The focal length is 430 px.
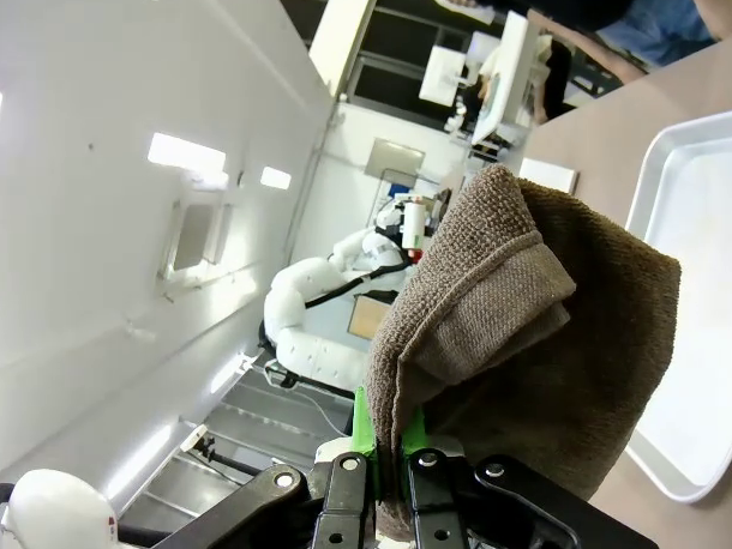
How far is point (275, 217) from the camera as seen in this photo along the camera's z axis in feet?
15.593

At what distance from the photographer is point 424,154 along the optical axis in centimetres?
542.4

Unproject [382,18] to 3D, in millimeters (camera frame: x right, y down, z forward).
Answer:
(213, -3535, 5359)

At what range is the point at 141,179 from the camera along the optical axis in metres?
2.321

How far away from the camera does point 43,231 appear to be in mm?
1652

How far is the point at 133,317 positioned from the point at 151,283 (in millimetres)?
266

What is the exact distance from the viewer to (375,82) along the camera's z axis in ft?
17.858

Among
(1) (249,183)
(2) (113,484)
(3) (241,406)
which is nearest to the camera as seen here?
(2) (113,484)

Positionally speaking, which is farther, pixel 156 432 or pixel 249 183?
pixel 249 183

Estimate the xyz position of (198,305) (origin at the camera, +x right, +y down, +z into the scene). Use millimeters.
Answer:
(-1414, 256, 3529)

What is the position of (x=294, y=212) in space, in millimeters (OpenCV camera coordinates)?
(-872, -755, 5290)

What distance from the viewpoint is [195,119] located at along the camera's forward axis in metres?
2.673

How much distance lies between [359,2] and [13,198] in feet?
16.828

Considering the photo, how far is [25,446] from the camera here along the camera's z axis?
170.1 centimetres

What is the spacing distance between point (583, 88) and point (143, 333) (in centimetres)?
331.0

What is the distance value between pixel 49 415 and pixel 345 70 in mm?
5061

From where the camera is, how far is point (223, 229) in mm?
3599

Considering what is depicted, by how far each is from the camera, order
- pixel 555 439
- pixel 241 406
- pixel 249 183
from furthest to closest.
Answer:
1. pixel 241 406
2. pixel 249 183
3. pixel 555 439

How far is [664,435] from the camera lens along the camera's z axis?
0.337 metres

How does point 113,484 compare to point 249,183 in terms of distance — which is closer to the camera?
point 113,484

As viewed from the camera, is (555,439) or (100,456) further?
(100,456)

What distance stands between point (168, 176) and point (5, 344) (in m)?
1.485

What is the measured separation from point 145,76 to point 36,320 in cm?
140.9
